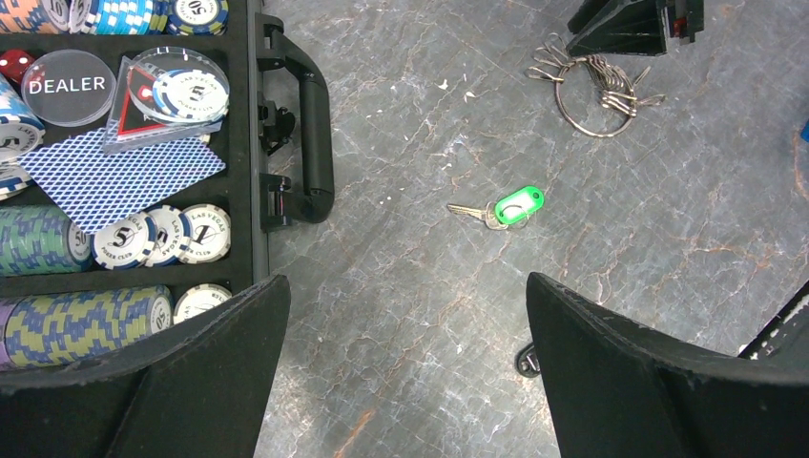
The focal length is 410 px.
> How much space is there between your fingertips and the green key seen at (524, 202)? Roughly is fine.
Around 23 centimetres, I'd say.
